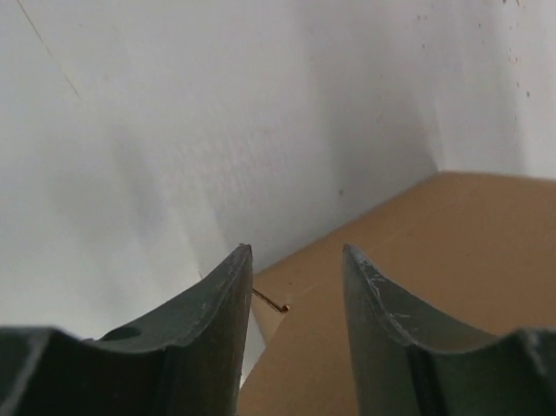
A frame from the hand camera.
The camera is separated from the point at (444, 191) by 27.4 cm.
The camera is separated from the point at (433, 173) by 31.3 cm.
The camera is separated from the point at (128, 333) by 7.5 cm.
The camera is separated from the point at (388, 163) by 28.9 cm.
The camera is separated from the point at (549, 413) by 3.1 cm.
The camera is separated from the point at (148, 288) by 21.8 cm.
